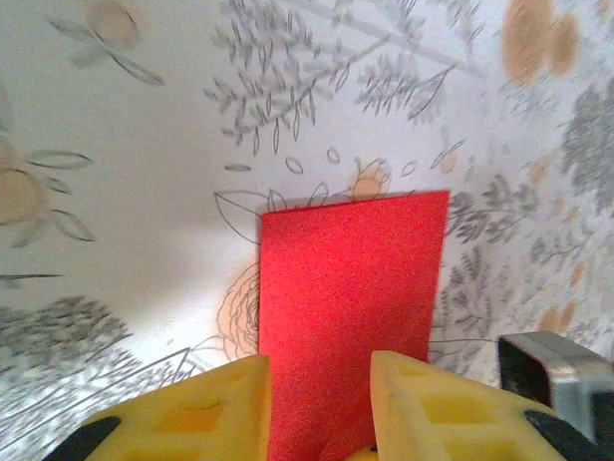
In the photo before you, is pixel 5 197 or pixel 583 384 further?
pixel 583 384

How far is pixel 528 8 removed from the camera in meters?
0.175

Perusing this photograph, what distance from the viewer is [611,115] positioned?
0.269 m

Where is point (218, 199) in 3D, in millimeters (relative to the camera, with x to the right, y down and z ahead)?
(-24, -9, 107)

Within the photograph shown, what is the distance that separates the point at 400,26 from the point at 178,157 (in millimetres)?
89

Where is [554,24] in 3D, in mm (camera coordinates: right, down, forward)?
(126, -104, 192)

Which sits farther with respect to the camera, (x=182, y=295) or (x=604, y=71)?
(x=604, y=71)

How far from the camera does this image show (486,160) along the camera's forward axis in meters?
0.185

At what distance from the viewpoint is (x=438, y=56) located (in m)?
0.146

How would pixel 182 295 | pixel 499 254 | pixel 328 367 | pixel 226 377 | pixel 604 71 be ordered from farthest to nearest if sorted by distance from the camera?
pixel 604 71 → pixel 499 254 → pixel 328 367 → pixel 182 295 → pixel 226 377

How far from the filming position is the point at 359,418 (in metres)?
0.172

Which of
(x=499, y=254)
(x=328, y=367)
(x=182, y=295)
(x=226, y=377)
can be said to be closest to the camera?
(x=226, y=377)

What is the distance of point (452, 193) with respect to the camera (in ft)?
0.570

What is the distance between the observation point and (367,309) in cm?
15.7

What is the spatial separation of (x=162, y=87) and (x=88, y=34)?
1.7cm

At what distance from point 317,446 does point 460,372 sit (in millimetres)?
105

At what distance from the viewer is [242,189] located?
0.111m

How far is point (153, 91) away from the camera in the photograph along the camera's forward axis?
91 mm

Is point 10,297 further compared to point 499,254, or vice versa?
point 499,254

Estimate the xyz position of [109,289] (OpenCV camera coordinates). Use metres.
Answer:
(-0.049, 0.015, 0.096)

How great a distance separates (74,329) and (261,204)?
5.8 centimetres

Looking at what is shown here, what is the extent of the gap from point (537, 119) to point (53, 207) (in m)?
0.223

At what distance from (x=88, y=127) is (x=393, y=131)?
98mm
